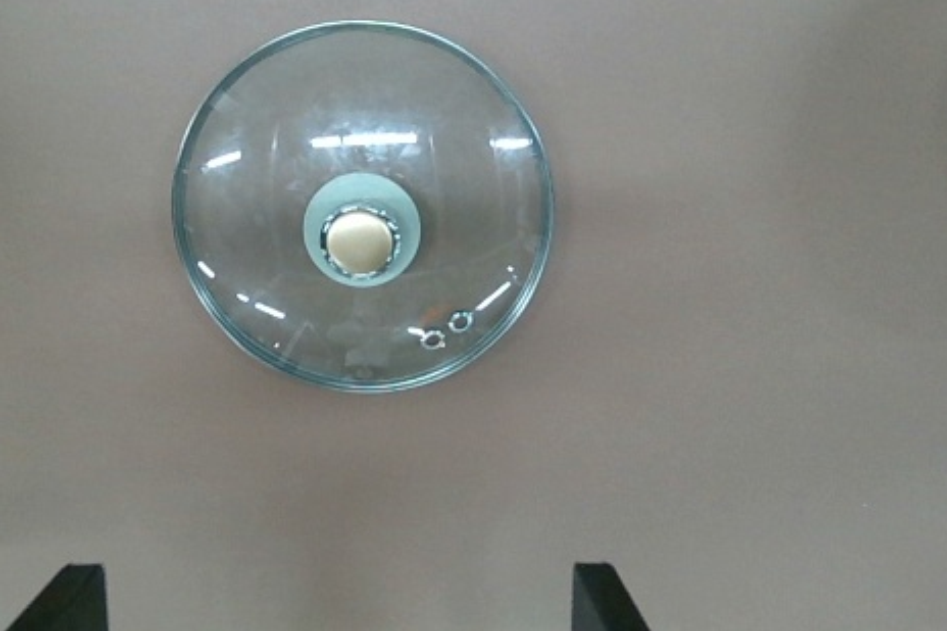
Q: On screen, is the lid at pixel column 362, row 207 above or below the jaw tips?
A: Above
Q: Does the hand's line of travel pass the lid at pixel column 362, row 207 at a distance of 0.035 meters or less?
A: No
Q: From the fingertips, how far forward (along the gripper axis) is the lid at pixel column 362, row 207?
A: 32.2 centimeters
